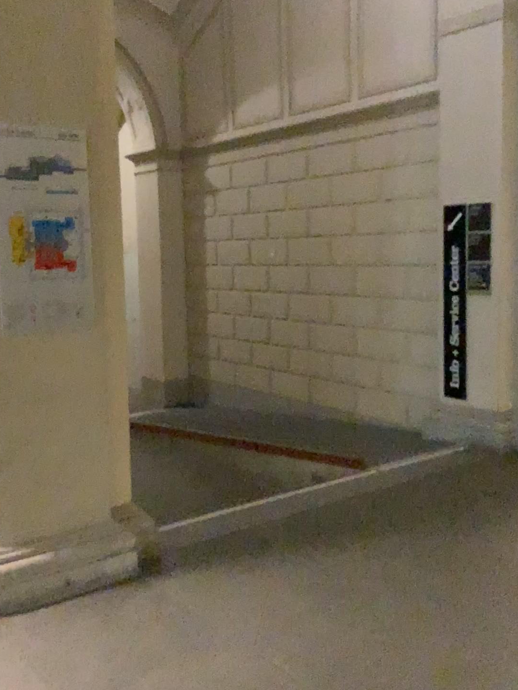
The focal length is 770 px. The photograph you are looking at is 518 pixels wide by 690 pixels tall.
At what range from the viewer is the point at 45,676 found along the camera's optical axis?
282 centimetres

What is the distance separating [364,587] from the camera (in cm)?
350

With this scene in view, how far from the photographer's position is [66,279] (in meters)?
3.44

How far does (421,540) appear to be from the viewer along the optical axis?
4.01 metres

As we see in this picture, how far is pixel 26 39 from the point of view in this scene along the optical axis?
128 inches

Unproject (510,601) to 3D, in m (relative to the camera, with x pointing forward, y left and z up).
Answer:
(3.35, -1.07, -1.10)

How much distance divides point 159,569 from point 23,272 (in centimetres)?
154

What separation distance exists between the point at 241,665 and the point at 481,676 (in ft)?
2.82

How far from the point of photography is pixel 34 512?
346 centimetres

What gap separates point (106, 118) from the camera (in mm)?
3495

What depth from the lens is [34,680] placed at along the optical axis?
2.80 meters

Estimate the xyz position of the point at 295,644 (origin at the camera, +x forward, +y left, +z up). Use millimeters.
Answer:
(3020, -141, -1157)

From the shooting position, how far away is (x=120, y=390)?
363cm

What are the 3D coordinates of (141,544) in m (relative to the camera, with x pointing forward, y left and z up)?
(3.69, 0.56, -0.95)

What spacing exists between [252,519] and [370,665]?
4.84ft

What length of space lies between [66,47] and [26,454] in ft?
5.93

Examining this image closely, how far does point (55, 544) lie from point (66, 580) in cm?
16
